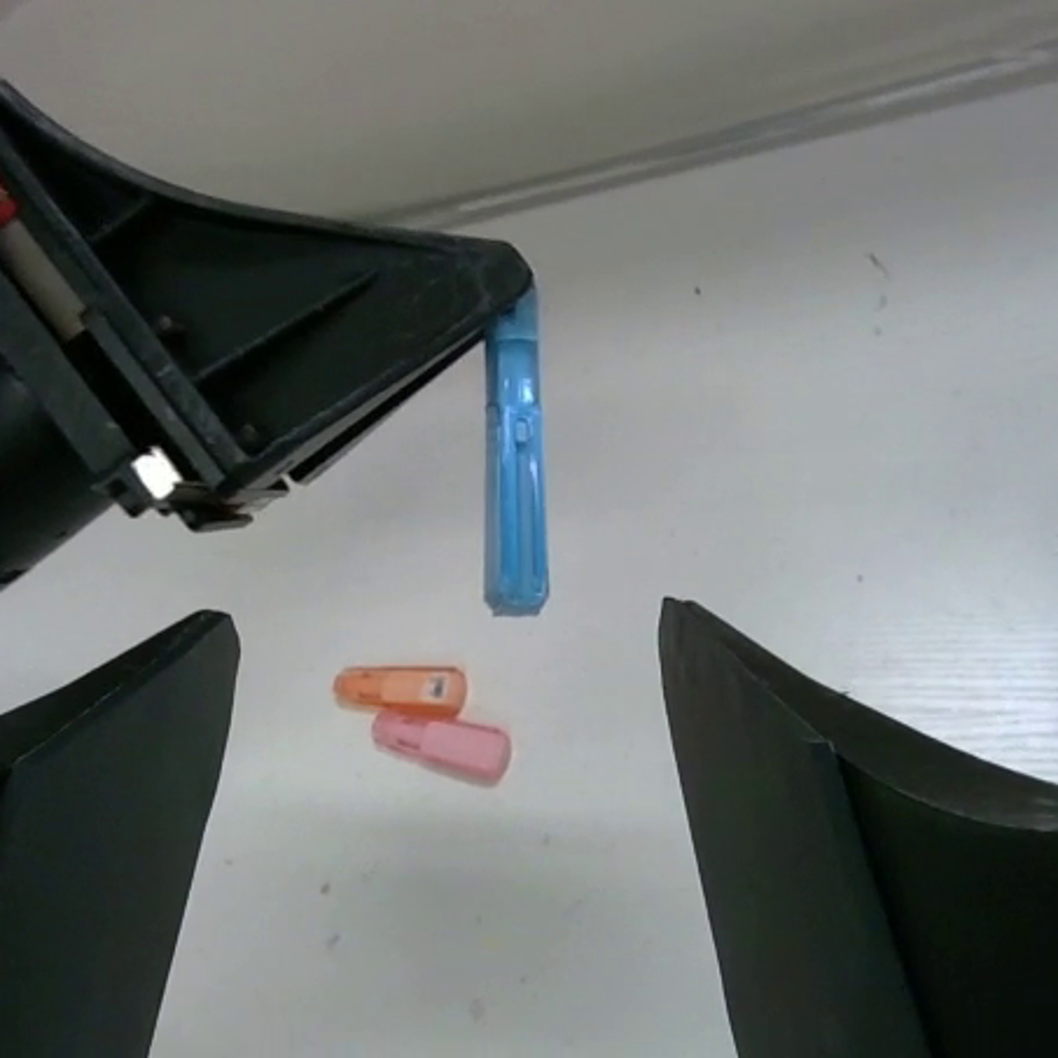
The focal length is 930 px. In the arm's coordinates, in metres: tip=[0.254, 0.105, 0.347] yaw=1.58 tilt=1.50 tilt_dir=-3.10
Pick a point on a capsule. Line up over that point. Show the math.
Capsule: pixel (517, 465)
Going straight down, the gripper lands at: (793, 952)
Offset right in the picture ≈ -0.002 m
Offset up in the picture ≈ 0.060 m
Picture right, in the arm's axes = (cos(yaw), sin(yaw)) = (cos(1.58), sin(1.58)) = (-0.009, 1.000)
Picture up, in the arm's axes = (-sin(yaw), cos(yaw)) = (-1.000, -0.009)
Move = offset right · picture right + offset up · picture up = -0.002 · (-0.009, 1.000) + 0.060 · (-1.000, -0.009) = (-0.060, -0.003) m
New position = tip + move = (0.254, 0.105) + (-0.060, -0.003) = (0.194, 0.102) m
Distance to move = √((-0.060)² + (-0.003)²) = 0.060 m
Already lined up (within 0.02 m)? 0.060 ≥ 0.02, so no
